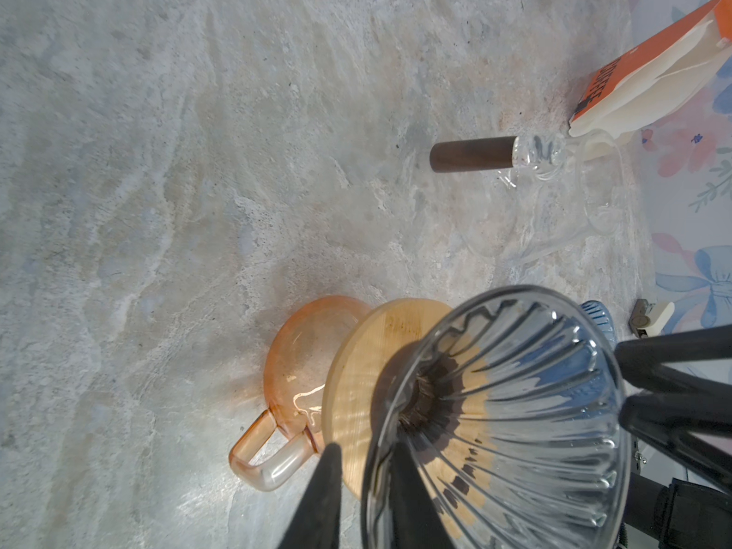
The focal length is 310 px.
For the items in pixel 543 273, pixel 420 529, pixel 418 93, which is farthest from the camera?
pixel 543 273

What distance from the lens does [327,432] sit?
13.7 cm

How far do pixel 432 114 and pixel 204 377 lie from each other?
0.282 meters

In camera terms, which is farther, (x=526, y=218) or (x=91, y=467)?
(x=526, y=218)

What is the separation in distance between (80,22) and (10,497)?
23.5 centimetres

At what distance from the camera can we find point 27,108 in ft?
0.527

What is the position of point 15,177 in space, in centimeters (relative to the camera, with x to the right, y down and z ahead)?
(-17.7, -4.6, 15.8)

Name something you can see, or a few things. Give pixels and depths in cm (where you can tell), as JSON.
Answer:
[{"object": "brown handle", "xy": [474, 154], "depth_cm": 23.3}, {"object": "wood ring", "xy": [360, 377]}]

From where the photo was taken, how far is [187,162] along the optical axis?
0.642 feet

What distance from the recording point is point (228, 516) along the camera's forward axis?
7.96 inches

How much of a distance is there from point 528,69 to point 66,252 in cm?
46.7

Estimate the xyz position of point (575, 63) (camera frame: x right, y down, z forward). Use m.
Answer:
(0.288, -0.270, 0.433)

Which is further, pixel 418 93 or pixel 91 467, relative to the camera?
pixel 418 93

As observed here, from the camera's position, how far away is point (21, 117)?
159mm

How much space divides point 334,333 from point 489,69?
31.4cm

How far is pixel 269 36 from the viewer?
22.3 cm

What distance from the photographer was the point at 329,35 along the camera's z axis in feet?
0.808

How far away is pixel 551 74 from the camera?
0.403m
